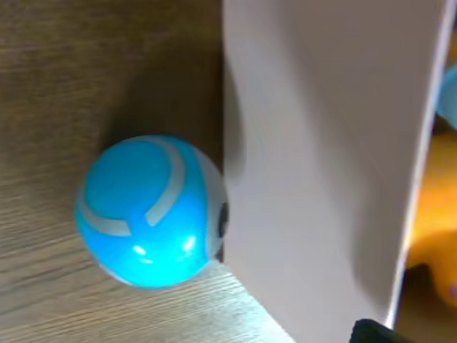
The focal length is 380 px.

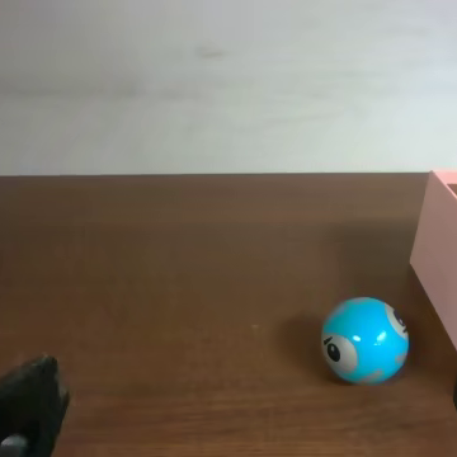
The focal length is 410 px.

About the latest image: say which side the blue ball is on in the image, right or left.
right
